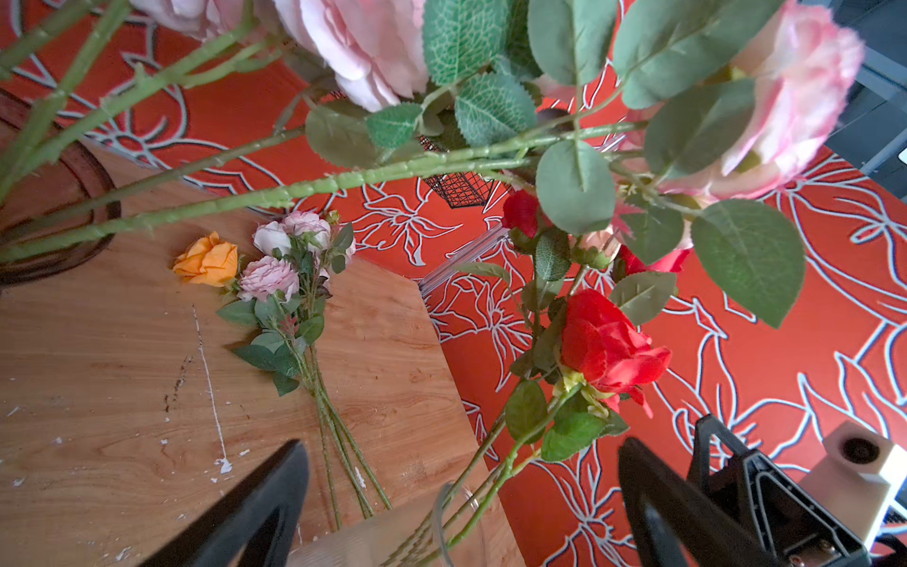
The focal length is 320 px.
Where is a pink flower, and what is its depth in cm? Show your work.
Position in the image: (269, 274)
Edges: (267, 256), (268, 295)
Apparent size = √((268 - 267)² + (295 - 256)²) = 39 px
Real size ≈ 5.0 cm
Depth = focal length × real size / apparent size = 320 × 5.0 / 39 = 41.0 cm
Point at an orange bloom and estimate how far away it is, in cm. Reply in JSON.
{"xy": [209, 262], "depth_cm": 37.0}
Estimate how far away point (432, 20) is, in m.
0.10
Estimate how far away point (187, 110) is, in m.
0.41
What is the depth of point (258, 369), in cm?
39.3
